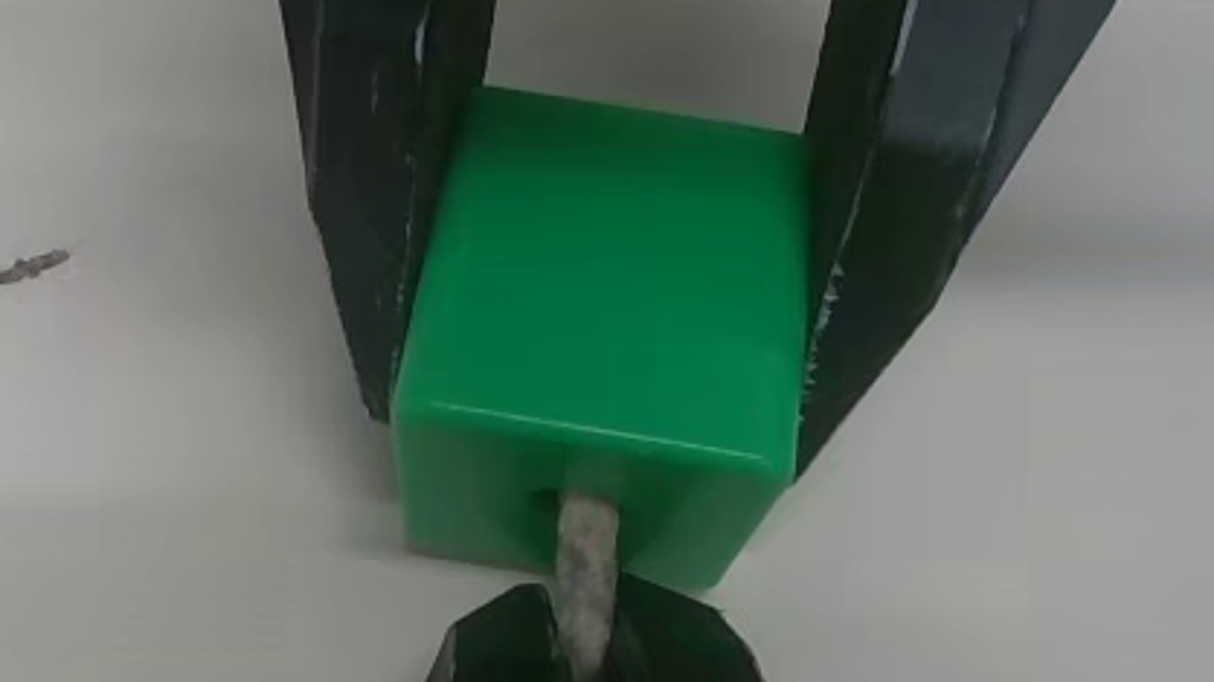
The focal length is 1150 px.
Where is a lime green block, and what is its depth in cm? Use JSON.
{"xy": [608, 317], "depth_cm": 8.2}
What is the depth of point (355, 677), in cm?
10.1
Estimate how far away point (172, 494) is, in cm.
10.8
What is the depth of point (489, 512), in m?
0.09
